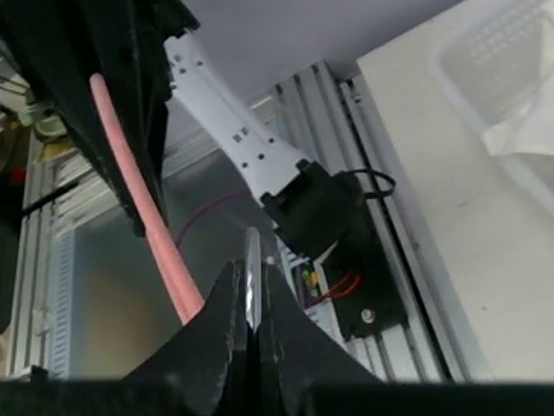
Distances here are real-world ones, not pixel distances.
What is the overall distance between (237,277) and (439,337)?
1.623ft

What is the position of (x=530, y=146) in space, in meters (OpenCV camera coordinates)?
(0.202, -0.049, 0.477)

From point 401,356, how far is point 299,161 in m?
0.212

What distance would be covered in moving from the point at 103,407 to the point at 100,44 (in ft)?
0.809

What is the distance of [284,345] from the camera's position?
9.0 centimetres

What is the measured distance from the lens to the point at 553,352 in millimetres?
518

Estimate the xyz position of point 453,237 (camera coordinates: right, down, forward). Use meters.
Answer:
(0.180, 0.030, 0.616)

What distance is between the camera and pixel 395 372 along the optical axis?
57.6 centimetres

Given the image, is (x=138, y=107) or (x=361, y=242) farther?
(x=361, y=242)

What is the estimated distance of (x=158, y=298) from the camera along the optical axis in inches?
30.52

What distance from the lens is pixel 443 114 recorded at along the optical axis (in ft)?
2.282

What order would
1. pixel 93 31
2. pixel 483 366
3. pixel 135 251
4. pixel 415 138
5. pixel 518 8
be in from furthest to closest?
pixel 135 251
pixel 415 138
pixel 518 8
pixel 483 366
pixel 93 31

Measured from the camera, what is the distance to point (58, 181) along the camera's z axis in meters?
1.031

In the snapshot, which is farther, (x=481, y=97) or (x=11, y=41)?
(x=481, y=97)

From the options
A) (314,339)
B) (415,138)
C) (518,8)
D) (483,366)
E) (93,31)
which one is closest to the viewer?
(314,339)

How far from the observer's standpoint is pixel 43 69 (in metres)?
0.254

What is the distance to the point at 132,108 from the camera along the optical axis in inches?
10.56

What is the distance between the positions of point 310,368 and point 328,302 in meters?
0.576

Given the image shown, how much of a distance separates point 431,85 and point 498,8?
140 millimetres

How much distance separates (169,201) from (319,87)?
0.268 m

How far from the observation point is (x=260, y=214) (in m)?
0.758

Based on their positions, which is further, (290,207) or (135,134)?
(290,207)

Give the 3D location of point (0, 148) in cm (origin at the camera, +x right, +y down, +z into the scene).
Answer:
(-61.2, -13.3, 129.3)
